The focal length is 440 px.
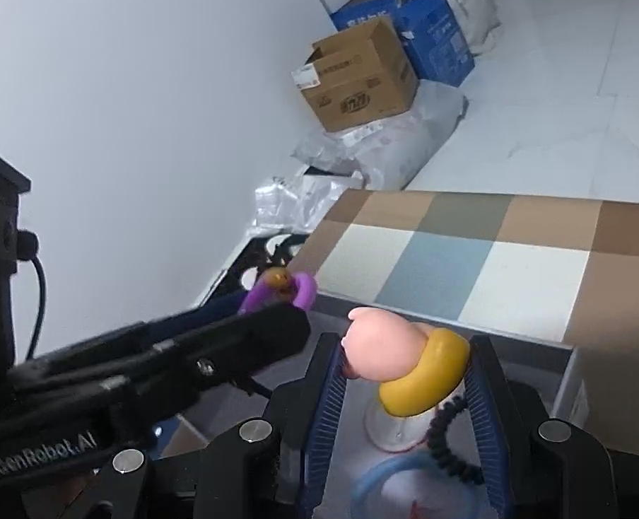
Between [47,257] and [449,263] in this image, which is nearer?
[449,263]

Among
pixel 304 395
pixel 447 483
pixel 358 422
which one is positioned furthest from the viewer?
pixel 358 422

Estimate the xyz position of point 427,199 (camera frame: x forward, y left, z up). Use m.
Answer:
(0.320, -0.081, 0.046)

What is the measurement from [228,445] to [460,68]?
1.387 m

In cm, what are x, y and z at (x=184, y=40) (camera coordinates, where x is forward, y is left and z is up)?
(94.2, 35.4, 52.1)

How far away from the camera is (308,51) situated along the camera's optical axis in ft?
3.890

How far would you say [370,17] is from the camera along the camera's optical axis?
1.120 metres

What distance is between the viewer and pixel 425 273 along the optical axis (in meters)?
0.274

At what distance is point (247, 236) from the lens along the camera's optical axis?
116.3 cm

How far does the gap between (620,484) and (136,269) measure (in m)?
1.053

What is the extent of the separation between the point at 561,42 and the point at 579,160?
24.90 inches

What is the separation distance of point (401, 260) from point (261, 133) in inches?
36.93

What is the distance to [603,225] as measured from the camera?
0.705 feet

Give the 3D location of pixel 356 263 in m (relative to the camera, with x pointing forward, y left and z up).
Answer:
(0.318, -0.027, -0.003)

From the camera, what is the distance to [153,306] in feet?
3.370

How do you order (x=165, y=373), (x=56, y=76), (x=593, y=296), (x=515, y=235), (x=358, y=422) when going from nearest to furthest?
(x=165, y=373), (x=593, y=296), (x=358, y=422), (x=515, y=235), (x=56, y=76)

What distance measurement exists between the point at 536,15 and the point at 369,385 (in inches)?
65.95

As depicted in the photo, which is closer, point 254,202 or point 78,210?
point 78,210

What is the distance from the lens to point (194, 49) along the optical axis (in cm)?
96.6

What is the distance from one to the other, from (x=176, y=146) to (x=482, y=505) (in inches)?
39.87

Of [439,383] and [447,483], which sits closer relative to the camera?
[439,383]

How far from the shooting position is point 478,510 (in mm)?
151

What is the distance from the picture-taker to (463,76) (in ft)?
4.065
